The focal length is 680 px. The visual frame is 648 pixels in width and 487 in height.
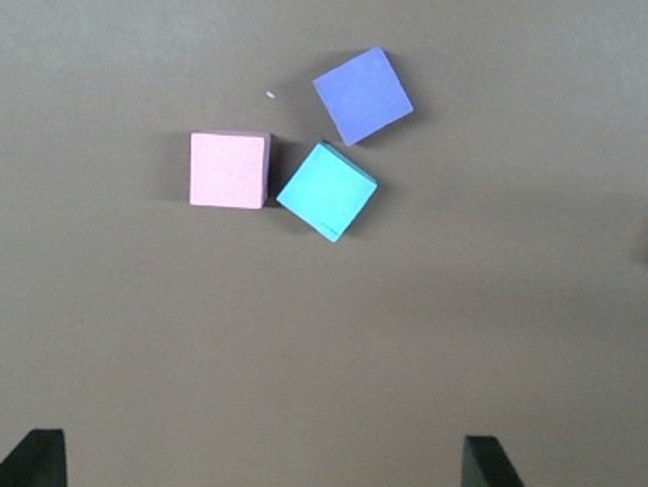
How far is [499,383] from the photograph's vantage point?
2.148 feet

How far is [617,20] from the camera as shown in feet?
1.901

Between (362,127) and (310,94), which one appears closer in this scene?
(362,127)

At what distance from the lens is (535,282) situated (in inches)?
24.89

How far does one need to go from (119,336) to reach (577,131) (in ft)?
1.533

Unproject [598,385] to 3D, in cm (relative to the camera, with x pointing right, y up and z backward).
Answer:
(26.2, -13.5, -65.4)

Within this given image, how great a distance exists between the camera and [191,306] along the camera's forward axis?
641 mm

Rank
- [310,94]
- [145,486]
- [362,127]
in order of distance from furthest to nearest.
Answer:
[145,486], [310,94], [362,127]

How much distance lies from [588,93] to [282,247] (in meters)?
0.306

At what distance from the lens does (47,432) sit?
14.8cm

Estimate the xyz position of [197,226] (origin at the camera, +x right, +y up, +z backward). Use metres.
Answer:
(-0.118, 0.016, -0.624)

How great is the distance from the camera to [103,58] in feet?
1.937

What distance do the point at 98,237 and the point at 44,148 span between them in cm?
9.5

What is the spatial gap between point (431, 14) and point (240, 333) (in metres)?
0.340

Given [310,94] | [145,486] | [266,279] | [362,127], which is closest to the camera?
[362,127]

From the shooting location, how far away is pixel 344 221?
56.5 cm

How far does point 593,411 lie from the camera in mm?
660

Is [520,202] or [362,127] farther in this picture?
[520,202]

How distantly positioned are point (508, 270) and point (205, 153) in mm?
296

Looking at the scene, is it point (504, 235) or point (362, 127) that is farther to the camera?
point (504, 235)

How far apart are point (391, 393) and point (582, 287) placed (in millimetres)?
205

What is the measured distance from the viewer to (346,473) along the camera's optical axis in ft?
2.224

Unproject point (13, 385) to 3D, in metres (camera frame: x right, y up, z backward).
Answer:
(-0.308, -0.140, -0.662)
